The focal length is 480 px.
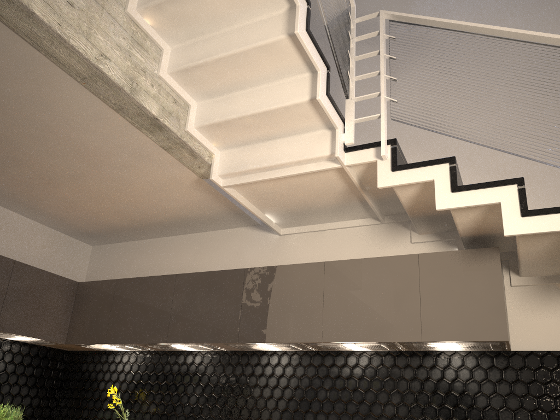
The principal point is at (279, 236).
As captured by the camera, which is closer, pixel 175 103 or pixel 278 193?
pixel 175 103

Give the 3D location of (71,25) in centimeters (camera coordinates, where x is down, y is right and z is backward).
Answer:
(-93, -92, -213)

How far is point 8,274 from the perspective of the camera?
11.7 ft

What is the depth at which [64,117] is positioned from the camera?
2670mm

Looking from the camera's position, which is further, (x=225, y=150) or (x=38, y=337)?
(x=38, y=337)

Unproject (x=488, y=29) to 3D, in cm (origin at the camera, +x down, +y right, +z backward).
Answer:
(-110, 111, -256)

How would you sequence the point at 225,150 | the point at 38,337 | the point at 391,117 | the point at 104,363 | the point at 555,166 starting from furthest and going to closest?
the point at 104,363, the point at 38,337, the point at 225,150, the point at 391,117, the point at 555,166

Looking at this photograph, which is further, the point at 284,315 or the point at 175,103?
the point at 284,315

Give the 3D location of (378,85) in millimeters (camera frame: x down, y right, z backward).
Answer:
(-1225, 796, -3928)

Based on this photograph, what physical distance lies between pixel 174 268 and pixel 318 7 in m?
2.76

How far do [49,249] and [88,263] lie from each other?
0.45 metres

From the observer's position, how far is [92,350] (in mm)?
4252

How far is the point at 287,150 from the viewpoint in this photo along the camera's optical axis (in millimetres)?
2871

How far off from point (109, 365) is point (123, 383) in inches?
9.6

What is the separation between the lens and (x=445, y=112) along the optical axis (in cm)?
251

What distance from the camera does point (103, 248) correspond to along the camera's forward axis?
4.68 metres

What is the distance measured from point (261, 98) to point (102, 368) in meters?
2.76

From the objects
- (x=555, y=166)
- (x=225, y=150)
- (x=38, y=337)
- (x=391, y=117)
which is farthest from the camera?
(x=38, y=337)

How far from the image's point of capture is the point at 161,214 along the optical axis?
3885 mm

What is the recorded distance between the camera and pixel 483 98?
8.01 ft

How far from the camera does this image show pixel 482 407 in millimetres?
2788

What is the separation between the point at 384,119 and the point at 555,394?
1.78 meters

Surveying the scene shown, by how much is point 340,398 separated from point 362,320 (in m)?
0.61
